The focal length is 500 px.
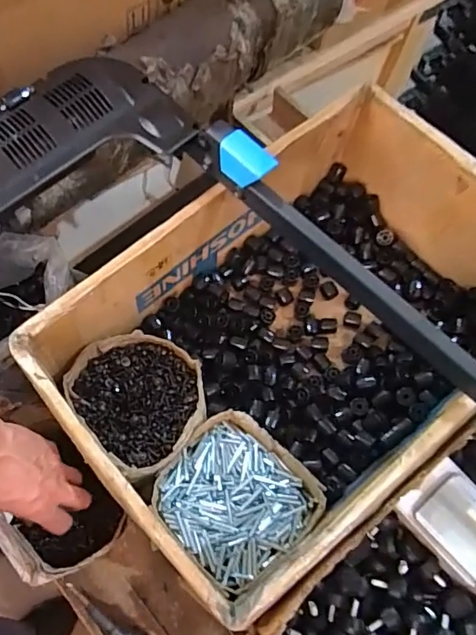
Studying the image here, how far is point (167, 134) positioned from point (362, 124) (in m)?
0.278

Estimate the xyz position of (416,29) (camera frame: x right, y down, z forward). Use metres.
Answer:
(0.330, -0.542, 1.092)

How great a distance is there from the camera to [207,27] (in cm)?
64.2

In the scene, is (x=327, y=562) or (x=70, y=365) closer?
(x=327, y=562)

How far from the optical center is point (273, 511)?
0.521 m

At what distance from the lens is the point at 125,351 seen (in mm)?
585

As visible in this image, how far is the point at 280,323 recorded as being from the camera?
2.282 feet

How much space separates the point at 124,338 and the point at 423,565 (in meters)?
0.412

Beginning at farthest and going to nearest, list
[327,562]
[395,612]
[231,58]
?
[231,58] → [395,612] → [327,562]

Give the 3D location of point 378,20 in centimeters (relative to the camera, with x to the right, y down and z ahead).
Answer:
(23.1, -50.5, 97.8)

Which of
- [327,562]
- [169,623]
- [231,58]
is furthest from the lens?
[231,58]

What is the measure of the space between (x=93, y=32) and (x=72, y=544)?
61.8cm

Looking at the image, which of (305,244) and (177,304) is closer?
(305,244)

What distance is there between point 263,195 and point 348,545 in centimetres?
34.3

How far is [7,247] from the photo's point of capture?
21.22 inches

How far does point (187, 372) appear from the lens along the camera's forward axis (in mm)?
580

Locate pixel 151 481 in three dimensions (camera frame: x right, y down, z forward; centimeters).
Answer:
(-9.7, 18.1, 51.1)

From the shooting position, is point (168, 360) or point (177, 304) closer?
point (168, 360)

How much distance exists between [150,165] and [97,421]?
0.521 meters

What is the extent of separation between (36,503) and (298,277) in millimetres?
448

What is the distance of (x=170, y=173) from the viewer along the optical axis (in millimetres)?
911

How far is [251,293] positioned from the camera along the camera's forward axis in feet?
2.285

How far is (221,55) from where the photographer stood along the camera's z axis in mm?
657
